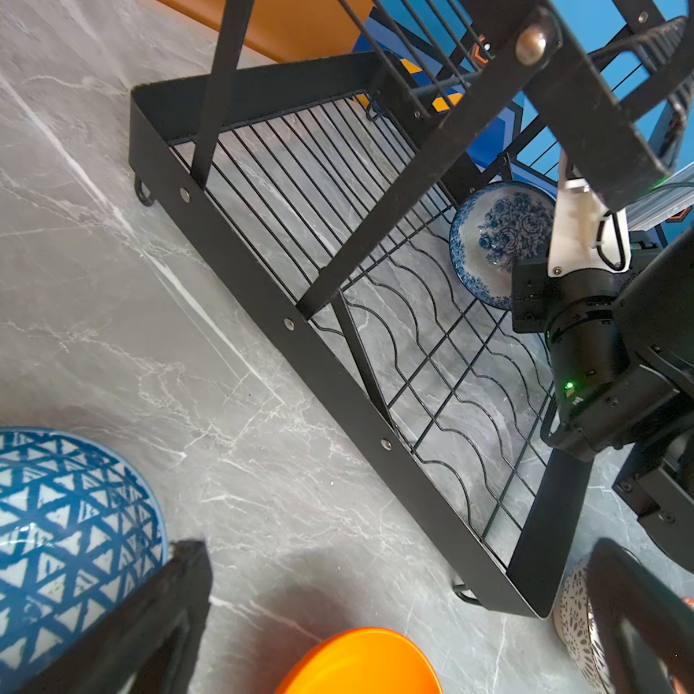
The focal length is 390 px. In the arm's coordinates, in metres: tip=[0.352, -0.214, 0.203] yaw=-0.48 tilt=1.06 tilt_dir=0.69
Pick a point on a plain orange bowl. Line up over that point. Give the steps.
Plain orange bowl: at (368, 661)
Where the gripper would land: (219, 558)
Error right in the picture ~ 0.081 m
Error up in the picture ~ -0.050 m
Picture right, in the arm's axes = (cos(yaw), sin(yaw)) = (cos(-0.48), sin(-0.48)) = (0.887, -0.462)
Picture up, in the arm's axes = (-sin(yaw), cos(yaw)) = (0.462, 0.887)
Move = error right * picture right + error up * picture up = 0.081 * (0.887, -0.462) + (-0.050) * (0.462, 0.887) = (0.049, -0.082) m
Goal = tip + move = (0.352, -0.214) + (0.049, -0.082) = (0.401, -0.296) m
Length of the move = sqrt(0.049**2 + (-0.082)**2) = 0.096 m
Lined up before the move (within 0.02 m)? 0.096 >= 0.02, so no
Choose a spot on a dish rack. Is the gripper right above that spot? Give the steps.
Dish rack: at (310, 169)
Where the gripper would land: (219, 558)
Error right in the picture ~ 0.021 m
Error up in the picture ~ 0.306 m
Picture right, in the arm's axes = (cos(yaw), sin(yaw)) = (cos(-0.48), sin(-0.48)) = (0.887, -0.462)
Picture up, in the arm's axes = (-sin(yaw), cos(yaw)) = (0.462, 0.887)
Move = error right * picture right + error up * picture up = 0.021 * (0.887, -0.462) + 0.306 * (0.462, 0.887) = (0.160, 0.262) m
Goal = tip + move = (0.352, -0.214) + (0.160, 0.262) = (0.512, 0.048) m
Length of the move = sqrt(0.160**2 + 0.262**2) = 0.307 m
Lined up (within 0.02 m)? 0.307 >= 0.02, so no
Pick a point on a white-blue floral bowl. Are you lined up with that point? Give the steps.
White-blue floral bowl: at (503, 220)
Where the gripper would land: (219, 558)
Error right in the picture ~ 0.191 m
Error up in the picture ~ 0.273 m
Picture right, in the arm's axes = (cos(yaw), sin(yaw)) = (cos(-0.48), sin(-0.48)) = (0.887, -0.462)
Picture up, in the arm's axes = (-sin(yaw), cos(yaw)) = (0.462, 0.887)
Move = error right * picture right + error up * picture up = 0.191 * (0.887, -0.462) + 0.273 * (0.462, 0.887) = (0.296, 0.154) m
Goal = tip + move = (0.352, -0.214) + (0.296, 0.154) = (0.648, -0.060) m
Length of the move = sqrt(0.296**2 + 0.154**2) = 0.334 m
Lined up (within 0.02 m)? 0.334 >= 0.02, so no
